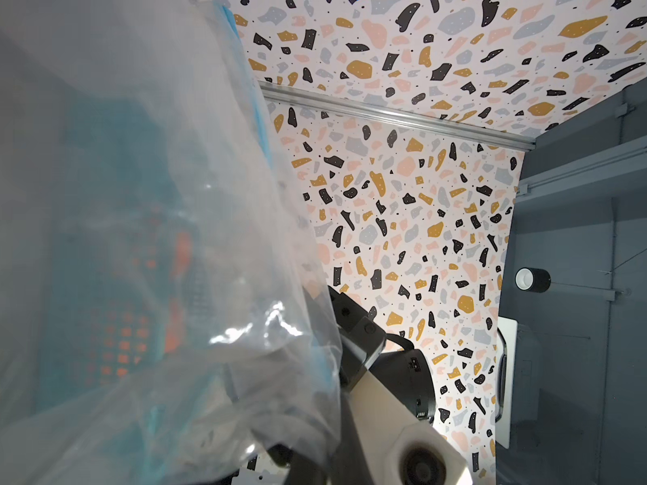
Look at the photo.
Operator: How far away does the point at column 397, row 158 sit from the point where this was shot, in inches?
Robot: Around 31.2 in.
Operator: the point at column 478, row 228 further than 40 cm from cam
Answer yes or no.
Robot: yes
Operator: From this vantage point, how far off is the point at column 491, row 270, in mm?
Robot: The point at column 491, row 270 sits about 835 mm away.
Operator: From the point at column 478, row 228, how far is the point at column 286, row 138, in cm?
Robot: Close to 62.8 cm.
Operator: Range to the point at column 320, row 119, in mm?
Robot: Somewhere near 764 mm.
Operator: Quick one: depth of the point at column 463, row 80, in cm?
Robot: Maybe 62.0 cm.
